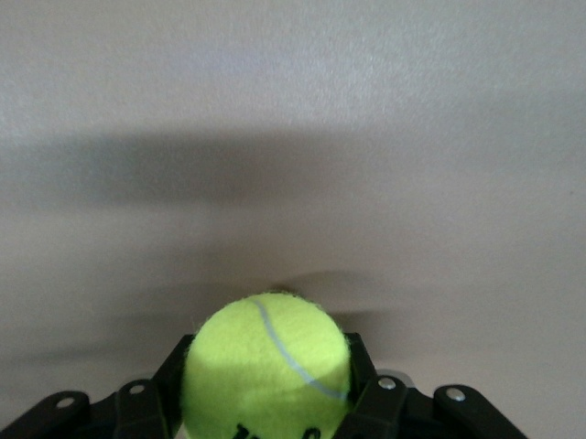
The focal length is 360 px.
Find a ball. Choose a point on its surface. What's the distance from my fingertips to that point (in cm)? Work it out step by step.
Where the fingertips would meet: at (271, 349), depth ≈ 16.4 cm
Ball: at (267, 372), depth ≈ 11.4 cm
Forward = object depth − fingertip depth = 11.4 − 16.4 = -5.0 cm
Right of the fingertips ≈ 0.2 cm
Down from the fingertips ≈ -1.1 cm
Straight-line distance = √(forward² + right² + down²) = √((-5.0)² + 0.2² + (-1.1)²) = 5.1 cm
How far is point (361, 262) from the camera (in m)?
0.156
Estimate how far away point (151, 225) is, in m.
0.149
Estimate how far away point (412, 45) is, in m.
0.133
